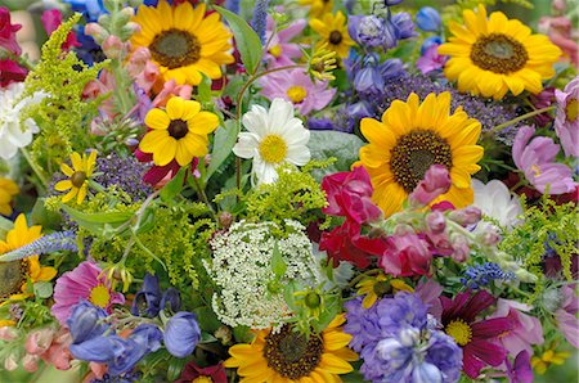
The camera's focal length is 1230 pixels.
How far off is the white flower located at (x=273, y=139) from whoever took this picture? -> About 97.9 centimeters.
Which is nearer to us in this shot, the clustered white florets located at (x=257, y=273) or the orange-centered yellow flower located at (x=497, y=55)? -> The clustered white florets.
Please determine how far apart the spot at pixel (x=257, y=294) and the orange-centered yellow flower located at (x=497, y=55) are. -> About 33.7 centimeters.
Compute the norm of the vector from the magenta flower located at (x=475, y=330) to the white flower located at (x=273, y=139). -> About 22.1 centimeters.
What's the straight distance from the clustered white florets located at (x=257, y=273) over to the yellow flower located at (x=420, y=149)? -> About 16.0 centimeters.
Does the spot at pixel (x=300, y=311) sit beyond the 46 centimeters mark from the camera? Return a boolean. -> True
Along the viewing direction, how far away is the yellow flower located at (x=420, y=149)? -> About 95.6 centimeters.
